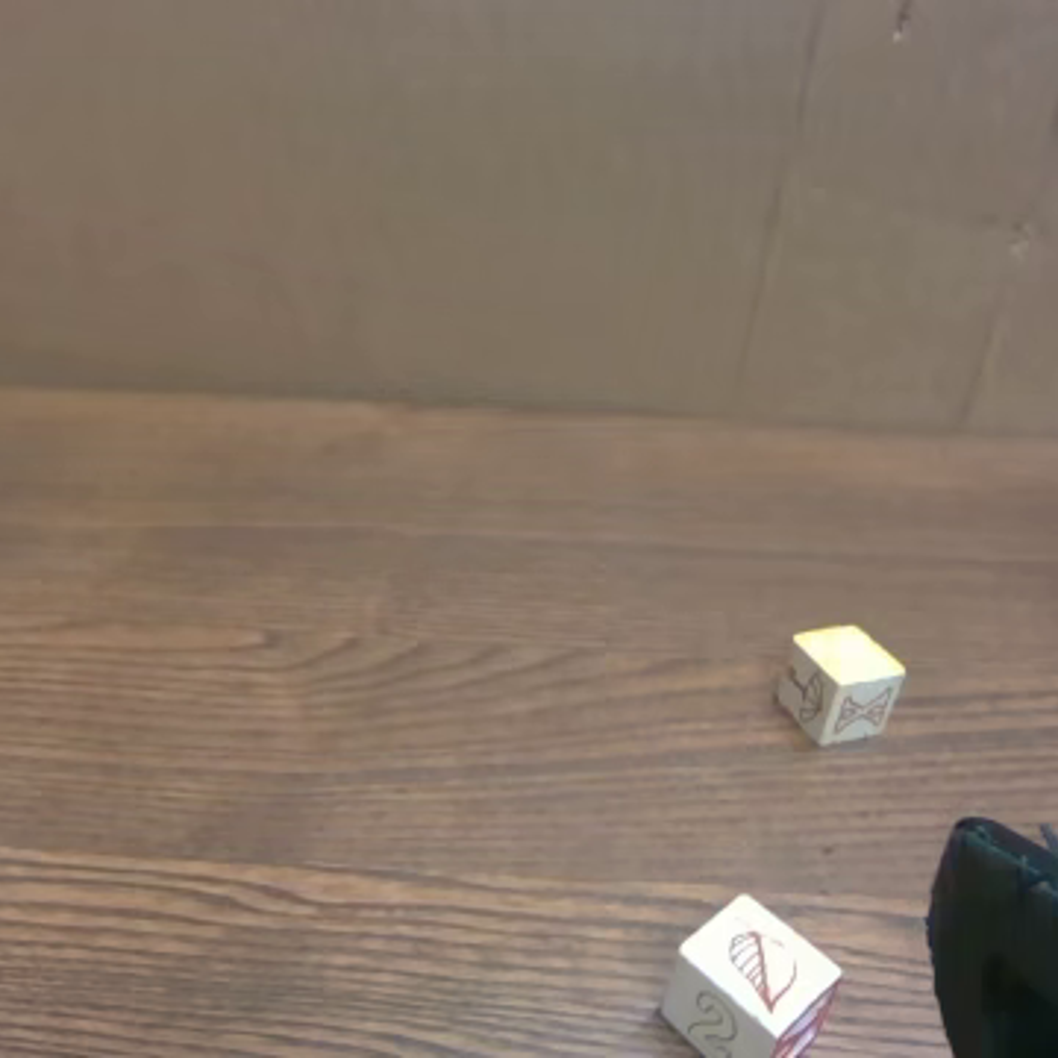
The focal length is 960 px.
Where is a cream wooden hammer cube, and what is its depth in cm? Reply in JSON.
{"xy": [839, 689], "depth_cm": 33.9}
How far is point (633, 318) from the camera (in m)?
0.589
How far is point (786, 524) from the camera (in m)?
0.495
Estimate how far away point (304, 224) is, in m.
0.575
